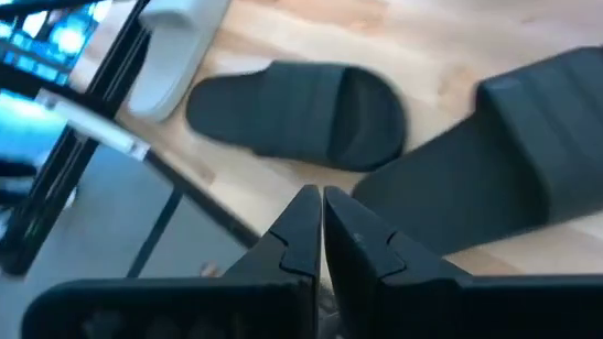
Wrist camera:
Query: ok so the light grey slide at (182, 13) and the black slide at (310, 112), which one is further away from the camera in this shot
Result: the light grey slide
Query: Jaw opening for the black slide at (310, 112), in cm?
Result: 9.1cm
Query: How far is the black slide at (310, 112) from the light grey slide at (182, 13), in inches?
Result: 9.4in
